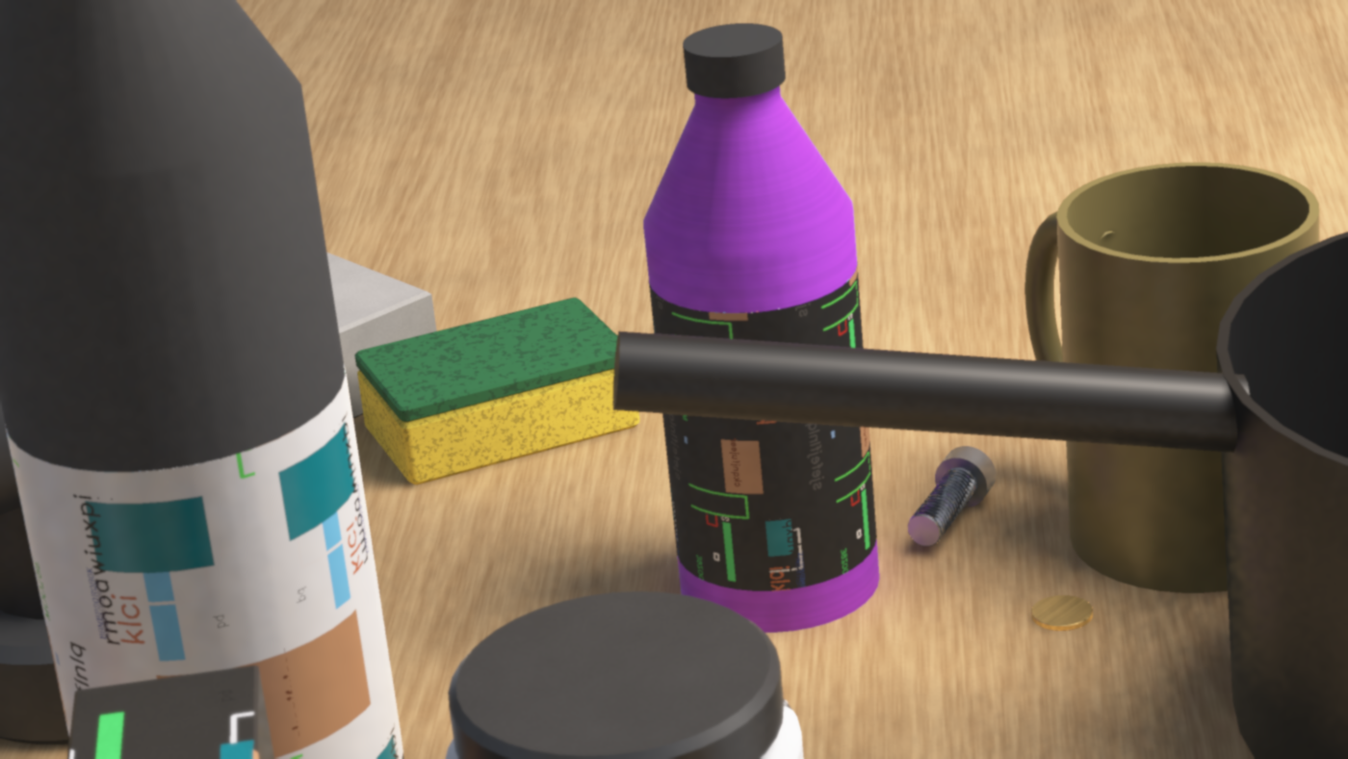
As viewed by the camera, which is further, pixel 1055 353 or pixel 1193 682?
pixel 1055 353

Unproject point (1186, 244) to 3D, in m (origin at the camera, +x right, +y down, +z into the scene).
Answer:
(0.166, -0.044, 0.988)

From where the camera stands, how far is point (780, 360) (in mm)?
818

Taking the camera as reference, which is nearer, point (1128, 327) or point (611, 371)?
point (1128, 327)

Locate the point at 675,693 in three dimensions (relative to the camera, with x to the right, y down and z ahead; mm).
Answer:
(0, 66, 643)

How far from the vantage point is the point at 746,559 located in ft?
3.11

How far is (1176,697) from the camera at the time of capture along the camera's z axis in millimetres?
902

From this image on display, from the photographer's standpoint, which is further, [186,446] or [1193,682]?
[1193,682]

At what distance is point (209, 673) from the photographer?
64.0cm

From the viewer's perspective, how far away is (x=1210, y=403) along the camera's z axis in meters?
0.83

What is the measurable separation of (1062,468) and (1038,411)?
0.725 ft

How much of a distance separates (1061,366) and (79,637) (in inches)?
10.69

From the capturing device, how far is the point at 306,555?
2.543 ft

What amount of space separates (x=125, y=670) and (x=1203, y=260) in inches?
13.52

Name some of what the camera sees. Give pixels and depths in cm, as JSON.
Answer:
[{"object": "coin", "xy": [1062, 613], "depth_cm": 94.8}, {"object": "bolt", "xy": [952, 493], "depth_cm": 100.2}]

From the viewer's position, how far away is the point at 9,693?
92.6cm

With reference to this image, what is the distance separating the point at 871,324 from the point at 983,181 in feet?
0.48

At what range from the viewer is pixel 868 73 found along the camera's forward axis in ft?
4.64
